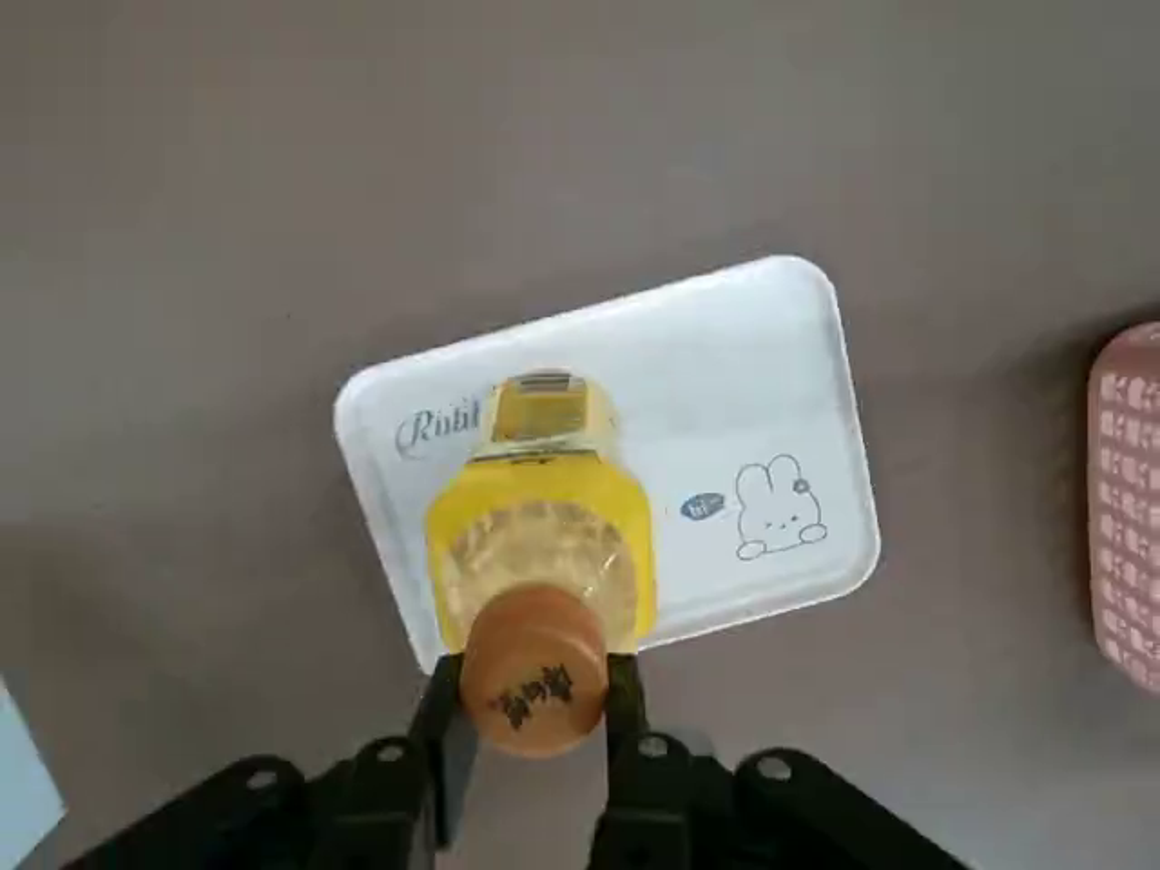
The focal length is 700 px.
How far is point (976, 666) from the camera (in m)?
0.478
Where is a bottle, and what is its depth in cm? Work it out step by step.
Location: (541, 526)
Edge pixels: (432, 570), (651, 556)
Size in the image = √((651 − 432)² + (570 − 556)²) = 219 px
Real size ≈ 5.6 cm
Distance = focal length × real size ÷ size in the image = 700 × 5.6 ÷ 219 = 17.9 cm
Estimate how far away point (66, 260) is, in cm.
40.3
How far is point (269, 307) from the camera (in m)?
0.413
